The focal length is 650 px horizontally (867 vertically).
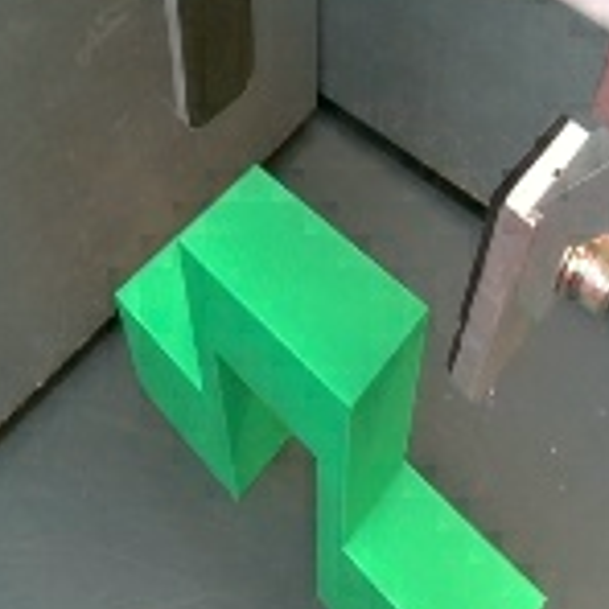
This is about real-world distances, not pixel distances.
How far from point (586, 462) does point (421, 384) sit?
0.07 m

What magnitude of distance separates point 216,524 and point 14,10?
0.576ft

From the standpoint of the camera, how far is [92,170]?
277 mm

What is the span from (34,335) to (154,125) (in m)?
0.09

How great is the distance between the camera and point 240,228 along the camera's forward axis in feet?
0.57

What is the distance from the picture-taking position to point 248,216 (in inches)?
6.97

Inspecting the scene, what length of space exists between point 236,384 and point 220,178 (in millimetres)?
125

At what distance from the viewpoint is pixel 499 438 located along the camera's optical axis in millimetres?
256

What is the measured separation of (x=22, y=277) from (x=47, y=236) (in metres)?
0.02

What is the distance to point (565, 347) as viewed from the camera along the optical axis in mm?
278

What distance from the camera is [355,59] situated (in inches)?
13.61

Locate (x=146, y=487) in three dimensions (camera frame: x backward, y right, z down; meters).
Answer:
(-0.248, -0.062, 0.054)

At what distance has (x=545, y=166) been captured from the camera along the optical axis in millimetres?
112

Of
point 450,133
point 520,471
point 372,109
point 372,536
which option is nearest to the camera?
point 372,536

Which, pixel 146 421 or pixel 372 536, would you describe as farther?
pixel 146 421

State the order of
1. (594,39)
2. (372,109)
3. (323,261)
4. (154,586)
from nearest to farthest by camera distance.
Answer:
(323,261) → (154,586) → (594,39) → (372,109)

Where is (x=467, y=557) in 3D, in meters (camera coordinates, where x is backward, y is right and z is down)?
(-0.185, 0.047, 0.055)

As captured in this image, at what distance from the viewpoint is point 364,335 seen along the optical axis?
15.6cm

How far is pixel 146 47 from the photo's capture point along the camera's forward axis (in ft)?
0.96

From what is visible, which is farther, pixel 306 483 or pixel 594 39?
pixel 594 39

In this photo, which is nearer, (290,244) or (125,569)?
(290,244)

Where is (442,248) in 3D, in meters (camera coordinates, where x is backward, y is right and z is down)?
(-0.308, 0.065, -0.019)

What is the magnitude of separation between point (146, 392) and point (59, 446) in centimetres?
3.8
